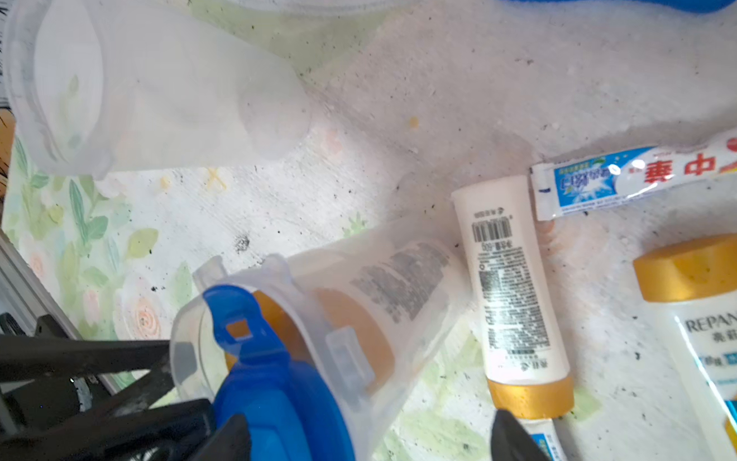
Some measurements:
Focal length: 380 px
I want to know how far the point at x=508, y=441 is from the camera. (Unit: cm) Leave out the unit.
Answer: 8.4
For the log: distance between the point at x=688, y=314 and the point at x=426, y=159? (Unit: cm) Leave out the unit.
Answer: 14.3
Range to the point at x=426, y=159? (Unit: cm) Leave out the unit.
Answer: 23.0
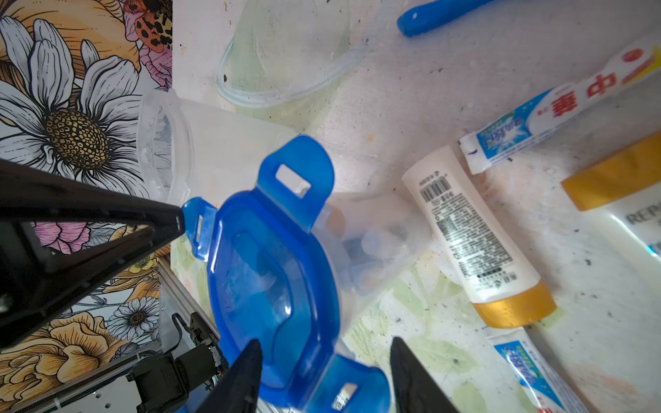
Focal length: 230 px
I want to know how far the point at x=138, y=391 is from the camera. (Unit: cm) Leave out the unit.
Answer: 35.0
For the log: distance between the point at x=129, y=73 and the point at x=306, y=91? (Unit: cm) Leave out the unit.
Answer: 42.8
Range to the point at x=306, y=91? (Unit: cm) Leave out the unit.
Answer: 25.6
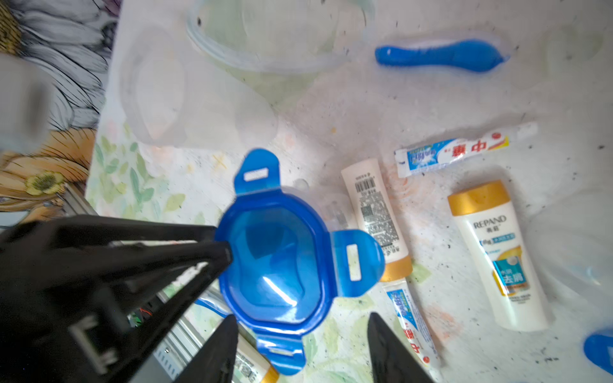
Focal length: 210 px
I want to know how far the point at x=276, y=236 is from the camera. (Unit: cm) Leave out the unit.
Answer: 13.7
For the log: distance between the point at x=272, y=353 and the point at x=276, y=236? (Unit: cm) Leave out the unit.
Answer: 7.8
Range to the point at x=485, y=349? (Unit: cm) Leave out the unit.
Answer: 21.6
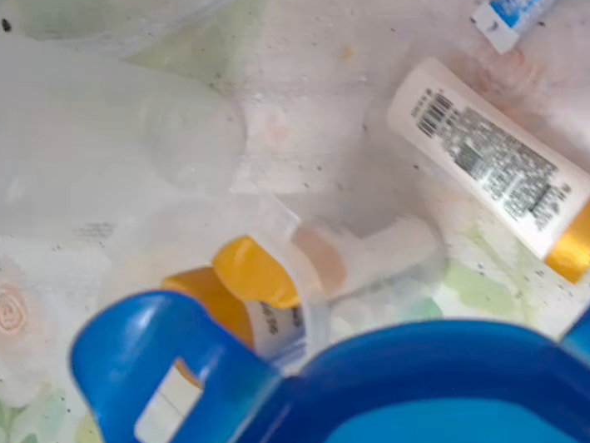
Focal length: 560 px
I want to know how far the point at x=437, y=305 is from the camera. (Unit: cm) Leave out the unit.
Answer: 28.9
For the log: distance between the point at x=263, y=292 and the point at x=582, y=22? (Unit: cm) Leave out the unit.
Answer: 18.3
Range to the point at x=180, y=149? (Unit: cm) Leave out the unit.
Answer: 37.0
